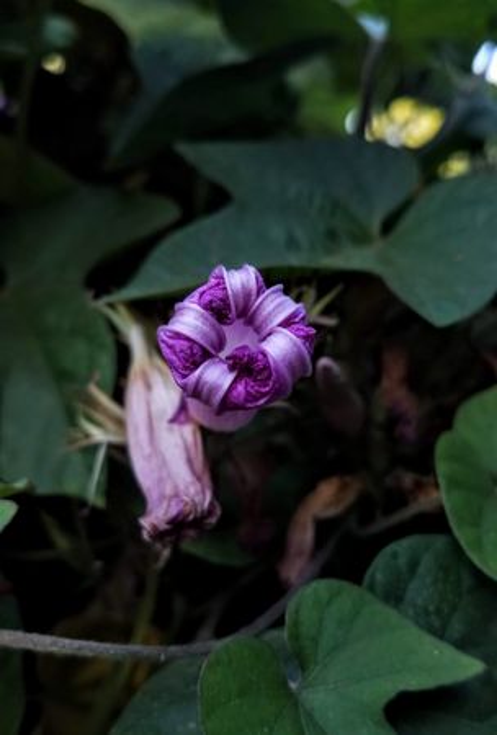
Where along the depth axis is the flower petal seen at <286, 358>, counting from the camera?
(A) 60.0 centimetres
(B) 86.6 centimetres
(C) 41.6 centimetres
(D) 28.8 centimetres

D

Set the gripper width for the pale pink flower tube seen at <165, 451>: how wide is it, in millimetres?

15 millimetres

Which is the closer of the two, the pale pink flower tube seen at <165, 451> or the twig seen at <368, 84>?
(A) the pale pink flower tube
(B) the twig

A

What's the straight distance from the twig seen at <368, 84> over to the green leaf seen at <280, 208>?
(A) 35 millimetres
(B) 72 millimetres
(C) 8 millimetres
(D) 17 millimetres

B

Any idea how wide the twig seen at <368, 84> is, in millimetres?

3 millimetres

